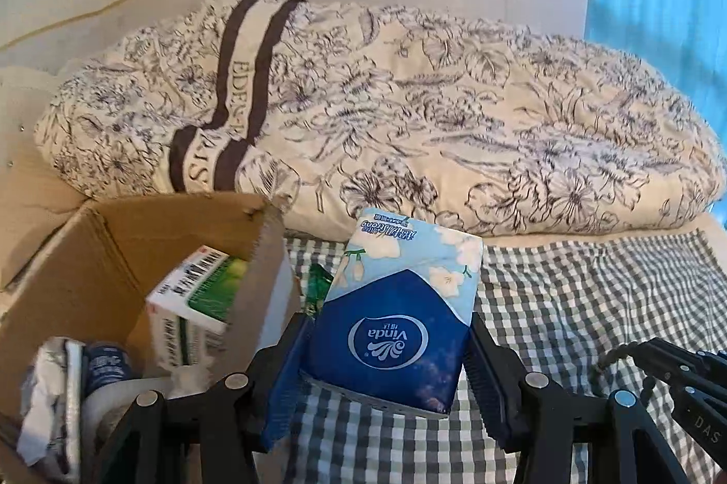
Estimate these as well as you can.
Input: For an observer way out past the blue tissue pack at [389, 336] and the green packet at [320, 280], facing the camera, which would be the foreground object, the green packet at [320, 280] or the blue tissue pack at [389, 336]?
Output: the green packet
Input: If the two objects were slid sideways until they lined up along the camera's line of sight, which would be blocked from view, the blue tissue pack at [389, 336] or the green packet at [320, 280]?
Output: the green packet
